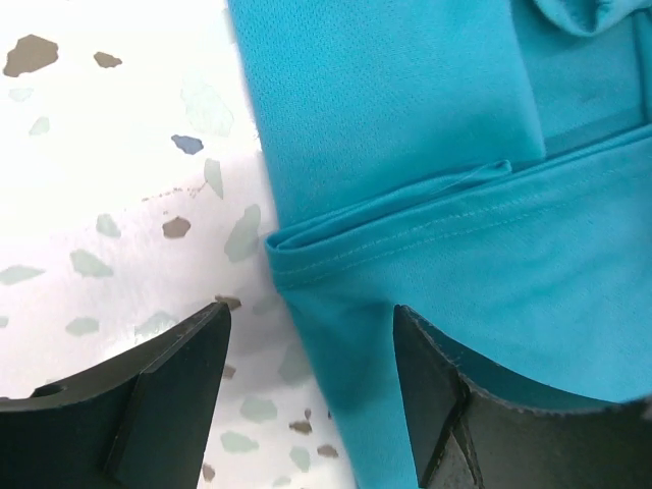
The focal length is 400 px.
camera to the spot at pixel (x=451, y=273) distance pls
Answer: 16.3 cm
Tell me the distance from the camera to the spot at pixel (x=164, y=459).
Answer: 8.9 cm
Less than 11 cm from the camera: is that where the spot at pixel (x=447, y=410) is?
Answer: Yes
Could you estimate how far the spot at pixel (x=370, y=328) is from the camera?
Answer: 16.3 cm
